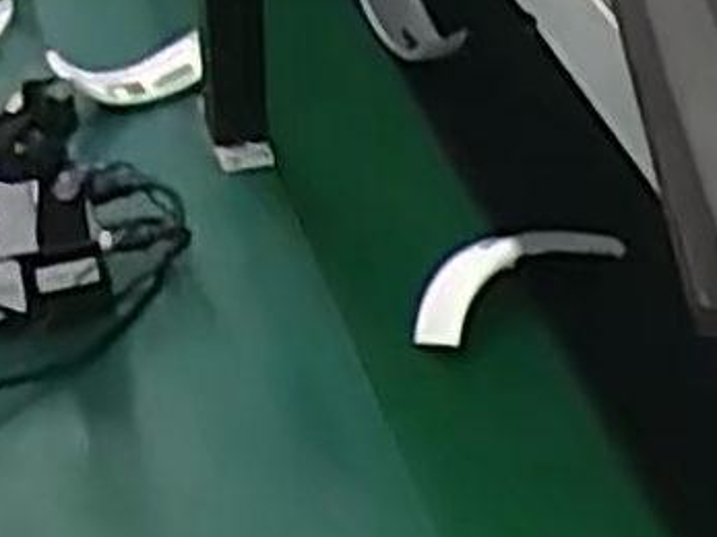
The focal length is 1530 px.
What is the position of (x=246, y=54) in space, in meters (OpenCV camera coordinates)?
(-0.088, -0.168, 1.202)

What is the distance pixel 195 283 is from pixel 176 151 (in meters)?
0.14

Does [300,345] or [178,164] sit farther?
[178,164]

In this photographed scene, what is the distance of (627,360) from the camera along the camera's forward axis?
0.98 meters

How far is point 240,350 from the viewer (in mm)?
1075

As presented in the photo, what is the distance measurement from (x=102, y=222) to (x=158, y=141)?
158 mm

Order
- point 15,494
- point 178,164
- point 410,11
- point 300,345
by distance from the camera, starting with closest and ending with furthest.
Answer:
point 15,494 < point 300,345 < point 178,164 < point 410,11

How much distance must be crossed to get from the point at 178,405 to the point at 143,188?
161 millimetres

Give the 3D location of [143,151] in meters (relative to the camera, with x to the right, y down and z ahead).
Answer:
(-0.169, -0.092, 1.202)

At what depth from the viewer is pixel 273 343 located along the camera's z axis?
107.6 cm

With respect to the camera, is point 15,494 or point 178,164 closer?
point 15,494

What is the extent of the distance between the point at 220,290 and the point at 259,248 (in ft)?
0.15

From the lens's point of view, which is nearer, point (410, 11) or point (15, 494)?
point (15, 494)

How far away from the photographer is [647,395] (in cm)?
98.4

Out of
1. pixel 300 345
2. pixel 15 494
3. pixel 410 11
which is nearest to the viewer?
pixel 15 494

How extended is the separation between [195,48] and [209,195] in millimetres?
140

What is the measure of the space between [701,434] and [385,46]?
484mm

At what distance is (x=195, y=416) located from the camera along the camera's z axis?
1.03 meters

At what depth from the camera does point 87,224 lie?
3.372 feet

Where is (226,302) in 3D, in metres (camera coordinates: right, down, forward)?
(-0.095, 0.024, 1.097)

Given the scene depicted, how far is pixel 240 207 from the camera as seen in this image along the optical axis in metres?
1.16

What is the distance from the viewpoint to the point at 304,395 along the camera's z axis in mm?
1051

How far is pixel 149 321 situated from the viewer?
108.0 centimetres
